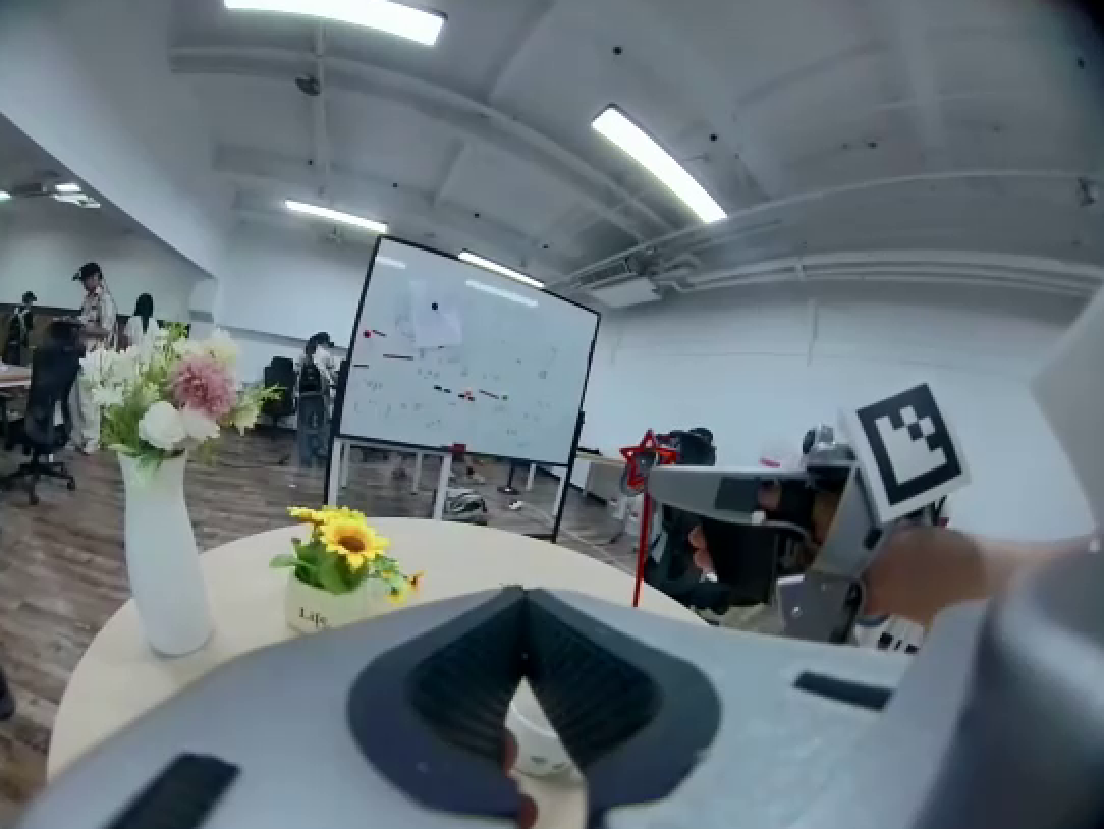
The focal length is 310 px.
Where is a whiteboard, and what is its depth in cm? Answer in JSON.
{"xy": [471, 365], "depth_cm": 137.0}
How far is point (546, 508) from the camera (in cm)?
332.6
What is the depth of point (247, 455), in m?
2.619
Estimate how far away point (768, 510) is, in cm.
14.4
